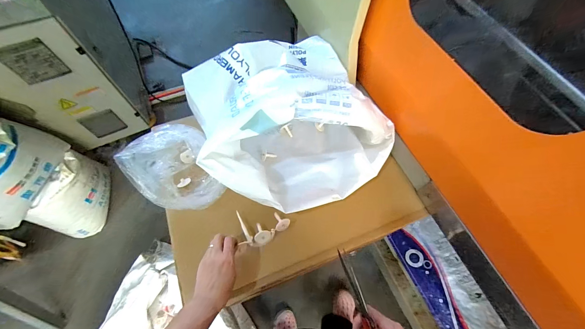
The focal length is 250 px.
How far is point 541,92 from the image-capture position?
49.0 centimetres

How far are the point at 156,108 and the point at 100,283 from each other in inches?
38.40

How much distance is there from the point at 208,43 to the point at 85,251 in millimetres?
1490

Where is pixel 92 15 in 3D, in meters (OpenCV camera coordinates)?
(-0.827, -0.615, 1.023)

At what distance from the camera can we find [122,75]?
1181 mm

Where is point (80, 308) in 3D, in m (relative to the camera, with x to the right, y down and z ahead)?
(-0.978, 0.666, 1.141)

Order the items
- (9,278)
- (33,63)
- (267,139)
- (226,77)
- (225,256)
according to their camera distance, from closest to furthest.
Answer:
(225,256)
(226,77)
(267,139)
(33,63)
(9,278)

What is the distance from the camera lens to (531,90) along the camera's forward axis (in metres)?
0.506

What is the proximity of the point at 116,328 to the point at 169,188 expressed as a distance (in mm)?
739

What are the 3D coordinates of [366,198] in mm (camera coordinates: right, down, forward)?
(182, 84, 605)

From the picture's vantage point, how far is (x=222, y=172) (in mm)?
471

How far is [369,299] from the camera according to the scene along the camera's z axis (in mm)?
1144

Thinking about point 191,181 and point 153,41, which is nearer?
point 191,181

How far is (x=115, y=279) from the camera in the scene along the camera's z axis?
4.005 ft

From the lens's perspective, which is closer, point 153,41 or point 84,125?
point 84,125

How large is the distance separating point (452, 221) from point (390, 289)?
728 mm

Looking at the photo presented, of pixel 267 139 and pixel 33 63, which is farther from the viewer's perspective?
pixel 33 63

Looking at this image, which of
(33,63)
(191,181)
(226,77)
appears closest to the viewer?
(226,77)

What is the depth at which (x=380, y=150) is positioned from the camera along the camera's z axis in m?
0.575

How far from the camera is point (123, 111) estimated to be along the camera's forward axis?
44.96 inches

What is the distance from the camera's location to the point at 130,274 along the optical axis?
96.1cm

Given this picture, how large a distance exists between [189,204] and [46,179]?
32.13 inches

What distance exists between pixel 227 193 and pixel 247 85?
237 millimetres
